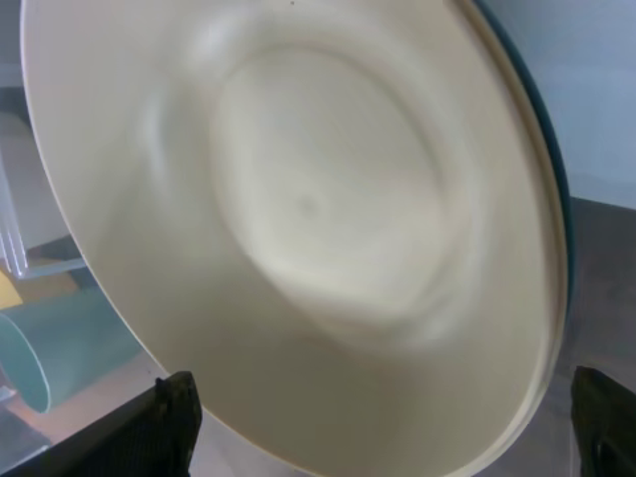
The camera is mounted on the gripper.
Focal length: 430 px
With respect to the gripper, is the green cup located at (62,339) located on the left or on the right? The answer is left.
The green cup located at (62,339): how far in front of the fingers, along the direction the hand points? [millimeters] Looks like 144 millimetres.
